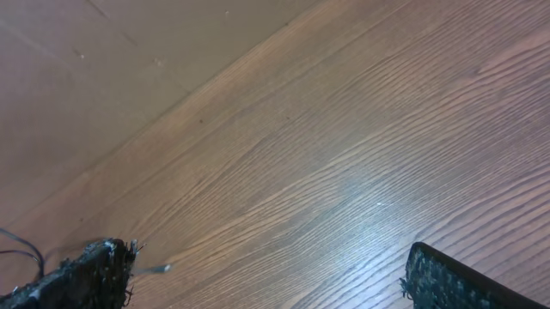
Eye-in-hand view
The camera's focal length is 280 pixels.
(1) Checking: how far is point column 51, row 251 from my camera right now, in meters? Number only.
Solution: 0.702
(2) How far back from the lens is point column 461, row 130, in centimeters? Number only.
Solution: 41.0
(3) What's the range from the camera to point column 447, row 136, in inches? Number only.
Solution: 16.3
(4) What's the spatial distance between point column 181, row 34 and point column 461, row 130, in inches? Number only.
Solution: 22.2
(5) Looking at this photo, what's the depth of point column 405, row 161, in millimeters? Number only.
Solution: 426
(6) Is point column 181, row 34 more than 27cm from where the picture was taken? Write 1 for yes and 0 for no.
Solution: 1
